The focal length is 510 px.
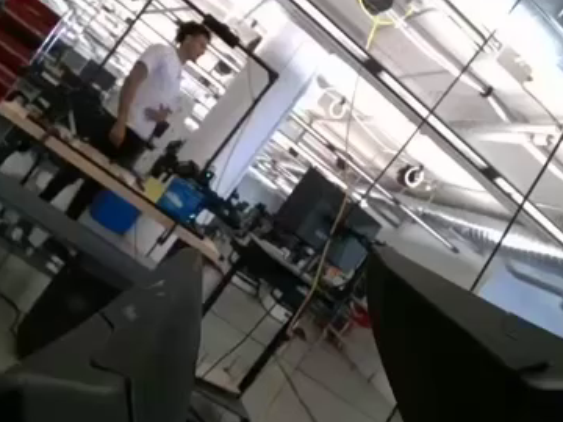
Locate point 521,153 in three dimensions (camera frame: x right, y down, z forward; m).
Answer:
(2.001, -0.485, 4.421)

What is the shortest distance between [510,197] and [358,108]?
1.507m

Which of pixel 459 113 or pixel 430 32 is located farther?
pixel 459 113

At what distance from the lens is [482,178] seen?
3.960m

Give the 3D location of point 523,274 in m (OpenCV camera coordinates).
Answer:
(2.136, 0.558, 4.739)

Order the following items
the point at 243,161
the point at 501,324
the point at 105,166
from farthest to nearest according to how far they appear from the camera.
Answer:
1. the point at 243,161
2. the point at 105,166
3. the point at 501,324

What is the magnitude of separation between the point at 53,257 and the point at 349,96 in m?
3.204

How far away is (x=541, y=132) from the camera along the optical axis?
156.19 inches

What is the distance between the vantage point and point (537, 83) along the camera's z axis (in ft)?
12.735

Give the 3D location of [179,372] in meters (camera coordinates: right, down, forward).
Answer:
(-0.018, 0.027, 0.086)

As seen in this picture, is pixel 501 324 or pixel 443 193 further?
pixel 443 193

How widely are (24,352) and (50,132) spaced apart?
975mm

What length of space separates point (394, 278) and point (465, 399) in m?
0.025

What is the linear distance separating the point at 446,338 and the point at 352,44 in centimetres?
354.9

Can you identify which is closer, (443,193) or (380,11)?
(380,11)

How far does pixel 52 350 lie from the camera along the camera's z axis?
63 mm

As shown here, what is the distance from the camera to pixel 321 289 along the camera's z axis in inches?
111.61

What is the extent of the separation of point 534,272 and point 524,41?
2.599 metres

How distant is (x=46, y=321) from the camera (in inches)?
81.77

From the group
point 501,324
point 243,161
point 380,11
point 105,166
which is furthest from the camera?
point 243,161

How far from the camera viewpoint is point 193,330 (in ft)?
0.315

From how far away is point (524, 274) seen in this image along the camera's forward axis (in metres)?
4.741

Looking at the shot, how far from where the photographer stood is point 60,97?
8.361 ft
